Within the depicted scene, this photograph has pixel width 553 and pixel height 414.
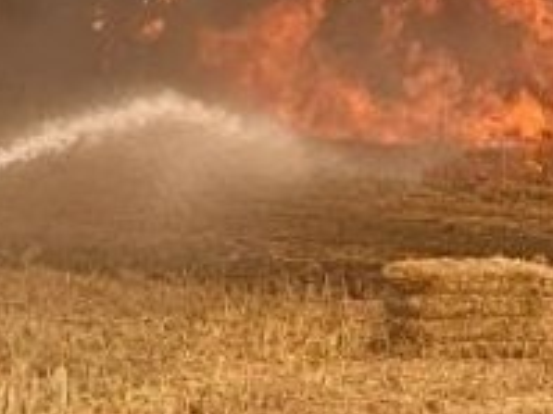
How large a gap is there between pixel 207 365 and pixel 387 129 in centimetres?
1572

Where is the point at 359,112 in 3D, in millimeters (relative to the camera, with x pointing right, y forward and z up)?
(1206, 25987, 1384)

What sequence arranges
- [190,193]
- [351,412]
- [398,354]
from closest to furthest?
1. [351,412]
2. [398,354]
3. [190,193]

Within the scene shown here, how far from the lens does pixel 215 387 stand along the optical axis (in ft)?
31.3

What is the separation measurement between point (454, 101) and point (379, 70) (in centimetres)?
120

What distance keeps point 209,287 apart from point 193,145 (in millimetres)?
10758

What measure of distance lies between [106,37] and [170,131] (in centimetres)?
332

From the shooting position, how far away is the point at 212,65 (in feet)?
88.7

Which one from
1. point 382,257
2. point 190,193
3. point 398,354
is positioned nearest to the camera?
point 398,354

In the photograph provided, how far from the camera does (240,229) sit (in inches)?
666

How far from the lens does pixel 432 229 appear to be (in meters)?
16.8

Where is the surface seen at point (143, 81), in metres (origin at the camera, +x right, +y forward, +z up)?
(-2.10, 27.63, 1.97)

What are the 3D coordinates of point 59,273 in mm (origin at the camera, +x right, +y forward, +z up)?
(-1722, 13908, -533)

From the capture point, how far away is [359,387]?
974cm

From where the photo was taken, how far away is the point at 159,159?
2281 cm

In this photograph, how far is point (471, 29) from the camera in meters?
25.1

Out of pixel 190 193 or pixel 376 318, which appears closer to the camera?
pixel 376 318

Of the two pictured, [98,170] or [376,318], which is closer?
[376,318]

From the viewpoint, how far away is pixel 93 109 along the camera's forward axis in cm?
2757

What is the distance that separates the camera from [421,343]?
10957 millimetres

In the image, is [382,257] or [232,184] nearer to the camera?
[382,257]

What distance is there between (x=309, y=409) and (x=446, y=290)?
6.76 feet

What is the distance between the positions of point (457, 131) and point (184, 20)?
4.76 m
